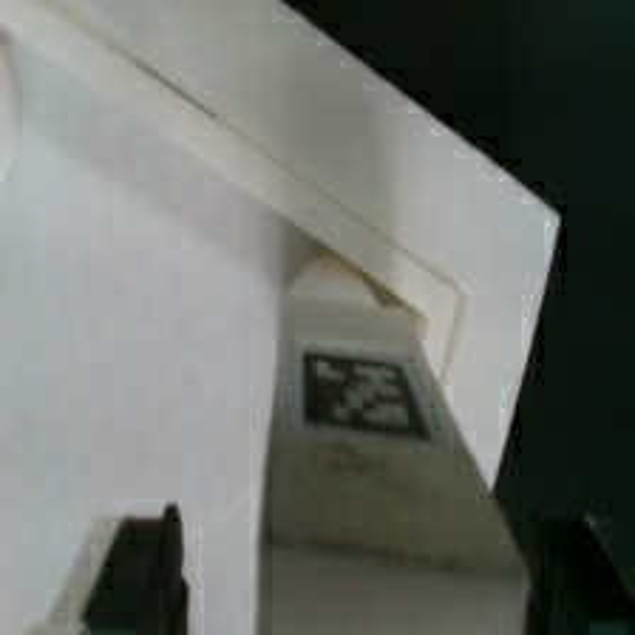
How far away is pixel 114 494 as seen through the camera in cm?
14.7

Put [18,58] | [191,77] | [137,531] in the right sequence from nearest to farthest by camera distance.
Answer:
[137,531] → [191,77] → [18,58]

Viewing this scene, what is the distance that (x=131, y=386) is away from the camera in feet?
0.470

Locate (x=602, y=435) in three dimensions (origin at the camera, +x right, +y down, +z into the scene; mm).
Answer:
(99, 24, 159)

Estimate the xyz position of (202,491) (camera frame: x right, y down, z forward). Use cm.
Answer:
(-4.0, 3.4, 15.0)

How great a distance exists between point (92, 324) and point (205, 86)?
6.2 centimetres

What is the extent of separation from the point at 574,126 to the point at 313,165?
91 millimetres

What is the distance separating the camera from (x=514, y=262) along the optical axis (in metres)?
0.121

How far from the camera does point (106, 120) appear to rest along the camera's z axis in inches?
5.25

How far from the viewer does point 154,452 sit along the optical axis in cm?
14.6

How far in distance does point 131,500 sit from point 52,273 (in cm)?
4.7

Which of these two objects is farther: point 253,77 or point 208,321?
point 208,321

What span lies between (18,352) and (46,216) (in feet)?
0.086

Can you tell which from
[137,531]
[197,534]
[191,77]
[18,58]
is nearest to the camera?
[137,531]

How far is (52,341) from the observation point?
14.0 centimetres

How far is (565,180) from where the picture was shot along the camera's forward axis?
0.485 ft

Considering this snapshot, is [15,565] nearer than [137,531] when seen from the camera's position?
No

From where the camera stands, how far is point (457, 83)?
142 mm

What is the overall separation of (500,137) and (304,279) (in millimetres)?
68

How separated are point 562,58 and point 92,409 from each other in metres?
0.163

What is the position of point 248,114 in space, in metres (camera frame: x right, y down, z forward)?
(-0.018, -0.028, 0.111)

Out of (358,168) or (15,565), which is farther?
(15,565)

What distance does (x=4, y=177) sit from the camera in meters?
0.133
